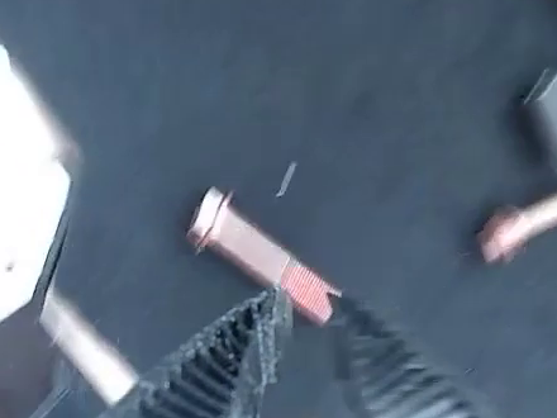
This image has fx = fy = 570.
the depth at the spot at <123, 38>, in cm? 26 centimetres
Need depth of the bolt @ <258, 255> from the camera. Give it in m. 0.27 metres
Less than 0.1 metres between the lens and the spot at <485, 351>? no
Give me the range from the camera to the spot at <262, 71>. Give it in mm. 257 millimetres
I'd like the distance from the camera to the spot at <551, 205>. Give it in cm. 25 centimetres
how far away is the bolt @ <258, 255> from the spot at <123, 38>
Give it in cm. 11 centimetres
